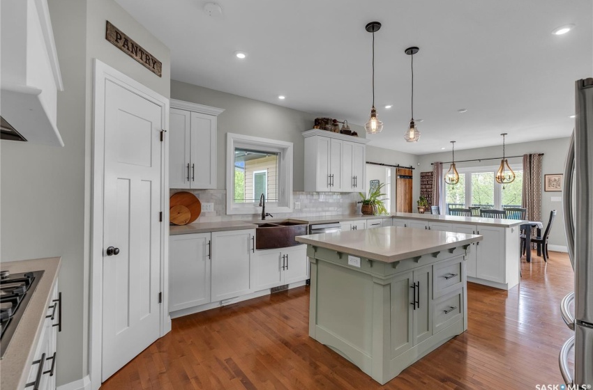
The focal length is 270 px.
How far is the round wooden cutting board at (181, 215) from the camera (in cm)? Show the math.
Opposite edges: (169, 215), (191, 215)
Real span: about 25.3 cm
Apparent span = 191 - 169 = 22 px
Depth = focal length * real span / apparent span = 270 * 25.3 / 22 = 310.5 cm
